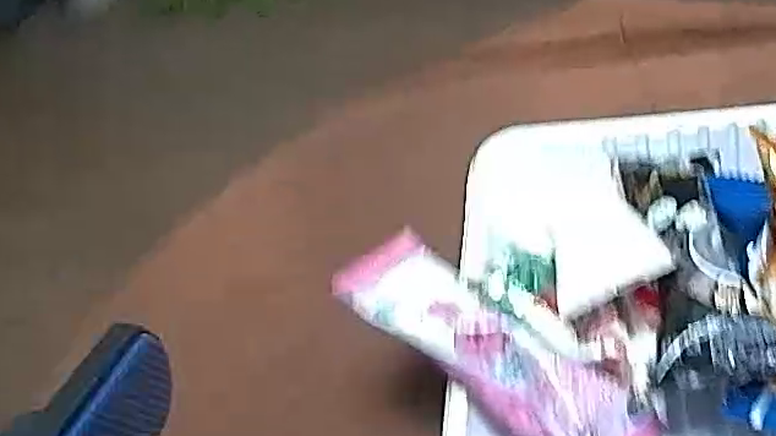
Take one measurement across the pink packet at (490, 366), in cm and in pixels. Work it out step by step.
Real span: about 3.1 cm
Opposite edges: (470, 394), (522, 323)
Apparent span = sqrt((522 - 470)^2 + (394 - 323)^2) = 88 px
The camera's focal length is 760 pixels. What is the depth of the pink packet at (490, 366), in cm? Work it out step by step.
Distance = focal length * real span / apparent span = 760 * 3.1 / 88 = 26.8 cm
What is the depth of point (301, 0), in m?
1.737
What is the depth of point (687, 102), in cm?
41.0
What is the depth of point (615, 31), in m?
0.463
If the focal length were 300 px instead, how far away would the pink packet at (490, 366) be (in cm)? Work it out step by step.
Distance = focal length * real span / apparent span = 300 * 3.1 / 88 = 10.6 cm
